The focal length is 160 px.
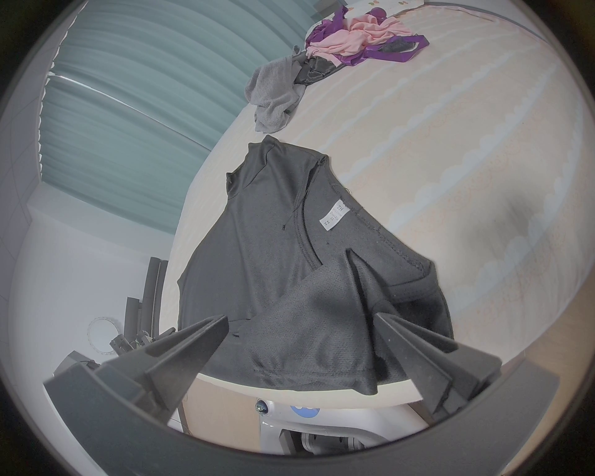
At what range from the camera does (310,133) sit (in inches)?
9.62

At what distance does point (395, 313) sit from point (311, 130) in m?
0.284

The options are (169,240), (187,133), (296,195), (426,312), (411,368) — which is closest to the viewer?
(411,368)

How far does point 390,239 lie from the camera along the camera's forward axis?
4.69 inches

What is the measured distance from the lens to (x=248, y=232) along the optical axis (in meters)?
0.257

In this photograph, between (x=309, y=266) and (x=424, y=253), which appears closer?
(x=424, y=253)

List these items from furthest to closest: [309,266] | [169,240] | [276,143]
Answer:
[169,240]
[276,143]
[309,266]

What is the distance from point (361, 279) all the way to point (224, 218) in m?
0.324

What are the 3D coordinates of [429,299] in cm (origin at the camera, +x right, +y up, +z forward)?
(8.9, -4.1, 8.5)

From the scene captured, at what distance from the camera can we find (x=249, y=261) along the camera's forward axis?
0.755 feet

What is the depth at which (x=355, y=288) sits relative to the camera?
11.3 cm

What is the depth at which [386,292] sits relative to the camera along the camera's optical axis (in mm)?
105

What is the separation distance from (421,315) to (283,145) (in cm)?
30.0

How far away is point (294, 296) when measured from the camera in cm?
14.5

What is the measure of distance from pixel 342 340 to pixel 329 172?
6.79 inches

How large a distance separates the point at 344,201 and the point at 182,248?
0.777 metres

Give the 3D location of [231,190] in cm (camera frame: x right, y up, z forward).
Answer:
(-15.6, 11.3, 35.9)

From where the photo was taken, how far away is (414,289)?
0.093m

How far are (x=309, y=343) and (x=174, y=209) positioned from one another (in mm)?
2650

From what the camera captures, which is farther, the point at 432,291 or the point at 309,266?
the point at 309,266

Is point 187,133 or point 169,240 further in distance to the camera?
point 169,240

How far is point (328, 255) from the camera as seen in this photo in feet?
0.500

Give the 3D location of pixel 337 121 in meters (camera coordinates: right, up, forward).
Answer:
(0.062, 0.178, 0.208)
